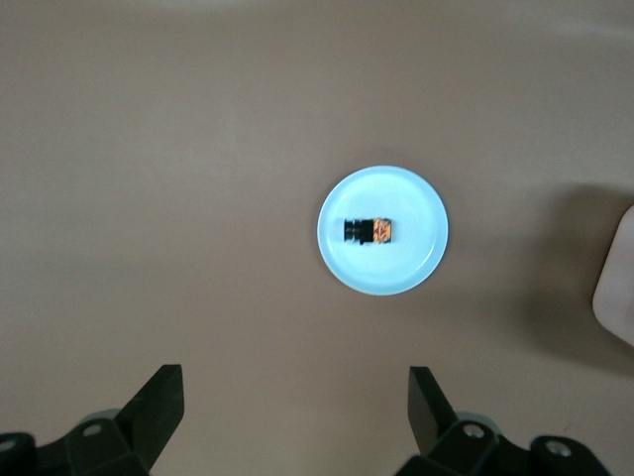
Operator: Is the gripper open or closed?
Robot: It's open.
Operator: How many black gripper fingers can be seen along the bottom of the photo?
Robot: Two
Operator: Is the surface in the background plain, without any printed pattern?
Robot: Yes, it's plain.
Operator: Quick one: depth of the spot at (367, 229)? Reply in plain English.
Robot: The z-distance from the camera to the spot at (367, 229) is 0.548 m.
